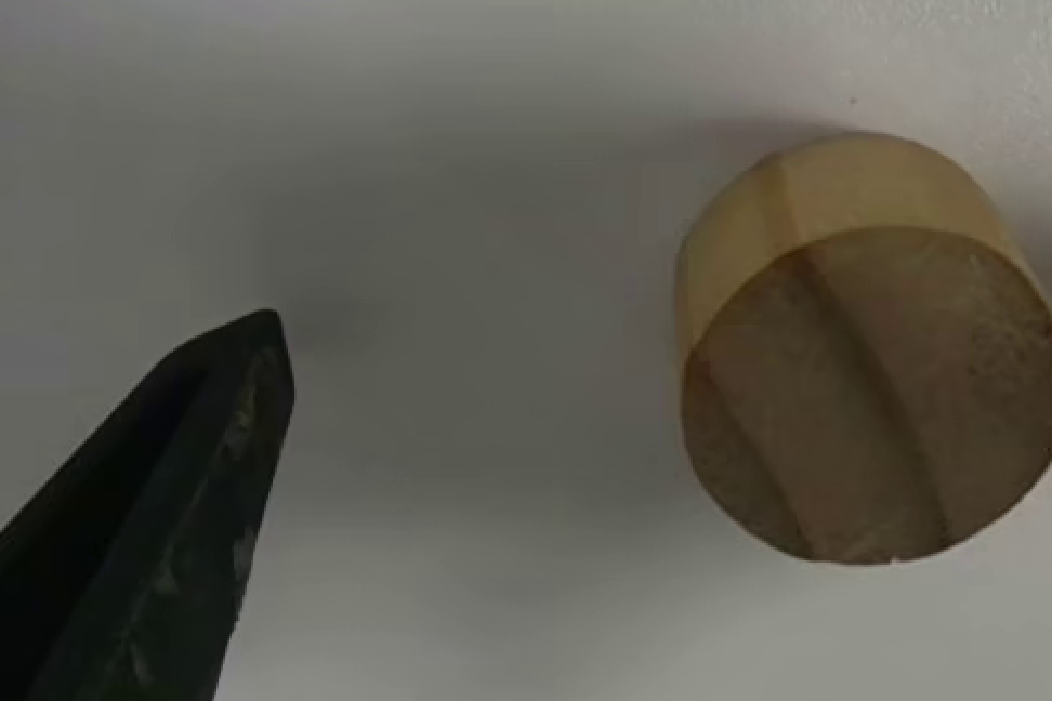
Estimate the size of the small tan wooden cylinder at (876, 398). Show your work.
Real span ≈ 3.7 cm
Edges: (752, 166), (954, 541)
Span in pixels = √((954 - 752)² + (541 - 166)²) = 426 px
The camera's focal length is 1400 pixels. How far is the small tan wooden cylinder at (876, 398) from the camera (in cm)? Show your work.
Distance = focal length · real span / span in pixels = 1400 · 3.7 / 426 = 12.2 cm
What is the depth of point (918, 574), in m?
0.15
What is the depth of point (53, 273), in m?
0.13
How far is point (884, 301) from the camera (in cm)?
11.0
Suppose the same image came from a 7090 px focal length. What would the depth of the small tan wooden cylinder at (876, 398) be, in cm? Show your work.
Distance = focal length · real span / span in pixels = 7090 · 3.7 / 426 = 61.6 cm
